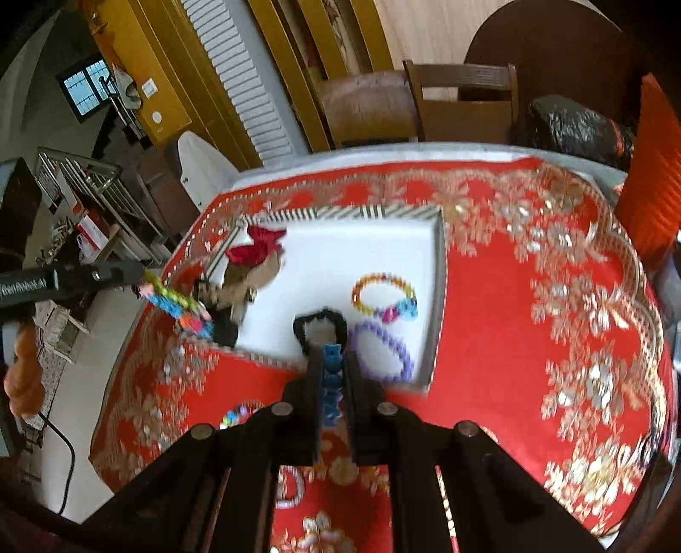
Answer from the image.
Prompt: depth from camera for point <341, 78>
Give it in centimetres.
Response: Estimated at 68.6 cm.

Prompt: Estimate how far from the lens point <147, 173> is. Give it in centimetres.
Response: It's roughly 86.6 cm from the lens.

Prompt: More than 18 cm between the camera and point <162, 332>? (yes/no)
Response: yes

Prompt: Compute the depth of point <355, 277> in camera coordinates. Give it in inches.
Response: Depth: 12.3 in.

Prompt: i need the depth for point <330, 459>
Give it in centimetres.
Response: 20.2 cm from the camera.

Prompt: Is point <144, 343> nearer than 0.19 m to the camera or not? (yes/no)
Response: no

